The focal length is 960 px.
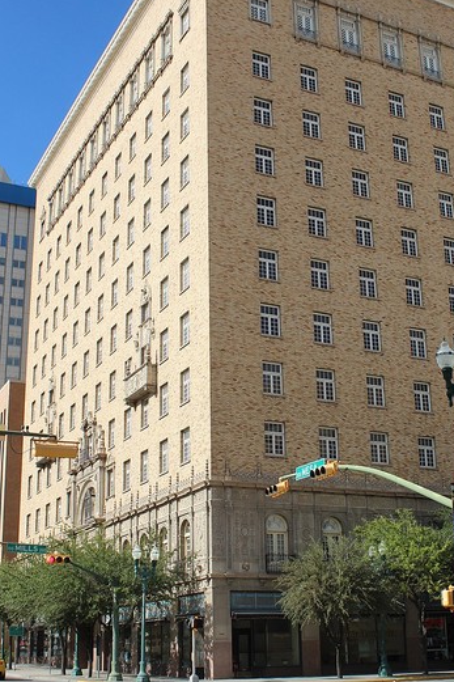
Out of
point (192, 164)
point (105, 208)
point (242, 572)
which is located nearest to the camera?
point (242, 572)

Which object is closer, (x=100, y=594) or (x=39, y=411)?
(x=100, y=594)

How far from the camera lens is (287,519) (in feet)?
152

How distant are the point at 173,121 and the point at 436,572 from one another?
30.0 meters

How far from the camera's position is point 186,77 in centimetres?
5549

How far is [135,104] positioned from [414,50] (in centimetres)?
1840

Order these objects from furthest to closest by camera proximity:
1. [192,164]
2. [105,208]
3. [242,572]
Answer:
[105,208], [192,164], [242,572]

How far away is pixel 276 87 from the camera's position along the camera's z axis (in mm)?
54204

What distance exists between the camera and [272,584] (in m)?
44.6

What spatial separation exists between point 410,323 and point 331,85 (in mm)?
14935

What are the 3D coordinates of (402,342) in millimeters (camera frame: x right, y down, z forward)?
(9703, 72, 52649)

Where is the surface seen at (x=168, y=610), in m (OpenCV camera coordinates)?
(-2.93, 13.46, 47.96)

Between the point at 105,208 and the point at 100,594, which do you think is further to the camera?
the point at 105,208

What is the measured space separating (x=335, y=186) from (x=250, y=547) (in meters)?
21.2

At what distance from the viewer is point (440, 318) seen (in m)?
54.4

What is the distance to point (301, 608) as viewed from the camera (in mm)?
40854

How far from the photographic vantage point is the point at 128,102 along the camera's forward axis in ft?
215

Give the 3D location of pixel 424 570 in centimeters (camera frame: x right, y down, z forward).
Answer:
(874, 1013, 4197)

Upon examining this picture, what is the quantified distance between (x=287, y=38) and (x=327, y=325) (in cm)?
1750

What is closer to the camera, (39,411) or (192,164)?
(192,164)

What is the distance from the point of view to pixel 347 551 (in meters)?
42.0

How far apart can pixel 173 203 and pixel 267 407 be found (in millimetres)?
14325

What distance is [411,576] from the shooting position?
1656 inches
